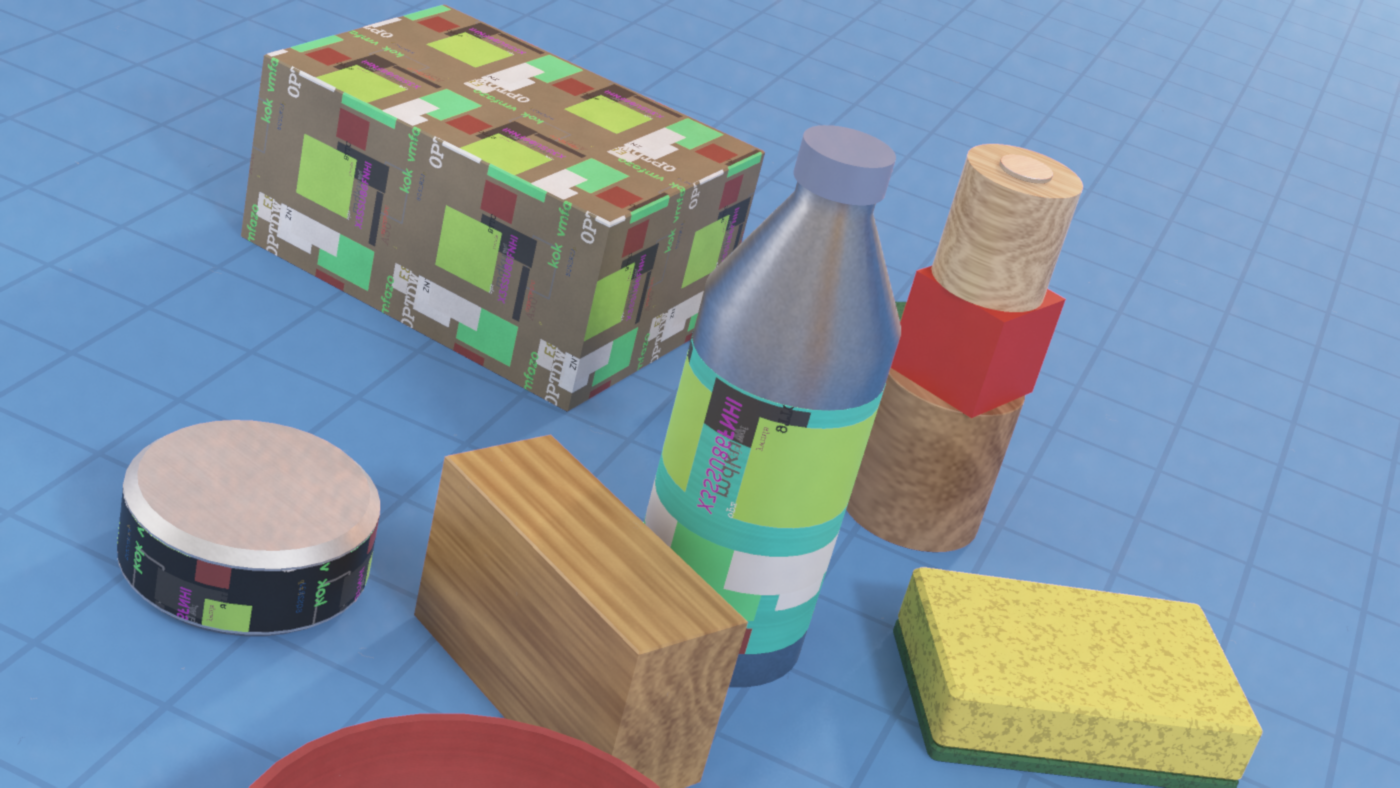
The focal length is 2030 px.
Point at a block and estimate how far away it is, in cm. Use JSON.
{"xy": [576, 610], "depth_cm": 61.9}
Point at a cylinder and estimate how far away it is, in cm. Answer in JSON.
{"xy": [1005, 231], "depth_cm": 74.2}
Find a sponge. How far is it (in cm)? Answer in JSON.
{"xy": [1071, 682], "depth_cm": 69.8}
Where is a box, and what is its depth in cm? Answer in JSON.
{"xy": [495, 197], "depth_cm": 81.7}
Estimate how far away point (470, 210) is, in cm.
82.6
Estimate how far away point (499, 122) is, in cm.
85.1
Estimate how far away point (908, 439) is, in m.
0.784
